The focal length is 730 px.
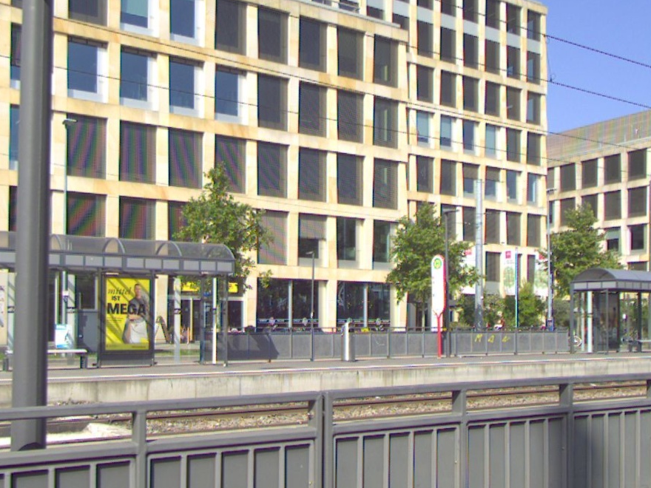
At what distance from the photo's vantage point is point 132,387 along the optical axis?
13.2 metres

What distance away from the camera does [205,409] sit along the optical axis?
37.8 feet

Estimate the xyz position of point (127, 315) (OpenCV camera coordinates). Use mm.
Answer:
(-4901, 1676, 17531)

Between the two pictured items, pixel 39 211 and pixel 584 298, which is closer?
pixel 584 298

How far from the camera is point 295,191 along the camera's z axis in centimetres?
4295

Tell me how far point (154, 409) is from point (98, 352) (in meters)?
6.75

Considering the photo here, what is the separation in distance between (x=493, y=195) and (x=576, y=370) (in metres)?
50.4

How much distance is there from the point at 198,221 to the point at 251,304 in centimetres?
1049

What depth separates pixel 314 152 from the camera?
44.2 m

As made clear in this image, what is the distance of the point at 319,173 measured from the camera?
4412cm

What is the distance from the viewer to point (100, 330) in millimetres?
17072

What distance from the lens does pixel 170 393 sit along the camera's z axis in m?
13.6

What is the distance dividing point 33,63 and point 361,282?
1708 inches

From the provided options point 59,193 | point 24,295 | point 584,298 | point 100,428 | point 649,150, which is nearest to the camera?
point 24,295

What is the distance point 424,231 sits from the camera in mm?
38414

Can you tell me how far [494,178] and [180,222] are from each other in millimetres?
43786

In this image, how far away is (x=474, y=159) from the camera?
67.6m

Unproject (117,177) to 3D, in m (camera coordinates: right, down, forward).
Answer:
(-10.56, -3.21, 36.24)

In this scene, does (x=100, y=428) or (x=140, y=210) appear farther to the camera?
(x=140, y=210)

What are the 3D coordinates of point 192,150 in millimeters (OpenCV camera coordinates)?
(-7269, -4866, 39355)

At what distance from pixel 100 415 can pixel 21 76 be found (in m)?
9.02

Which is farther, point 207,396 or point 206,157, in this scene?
point 206,157

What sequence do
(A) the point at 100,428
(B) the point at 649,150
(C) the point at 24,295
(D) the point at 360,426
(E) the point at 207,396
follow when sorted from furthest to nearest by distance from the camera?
1. (B) the point at 649,150
2. (E) the point at 207,396
3. (A) the point at 100,428
4. (D) the point at 360,426
5. (C) the point at 24,295
